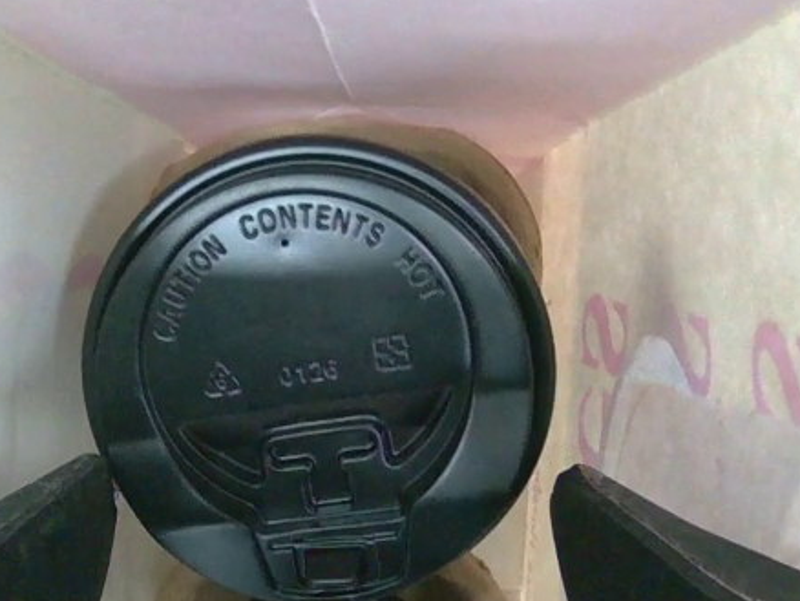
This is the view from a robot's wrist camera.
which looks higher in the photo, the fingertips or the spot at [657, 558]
the fingertips
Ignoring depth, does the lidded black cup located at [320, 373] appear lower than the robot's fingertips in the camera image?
no
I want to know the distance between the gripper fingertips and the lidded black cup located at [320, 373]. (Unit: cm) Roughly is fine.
3 cm
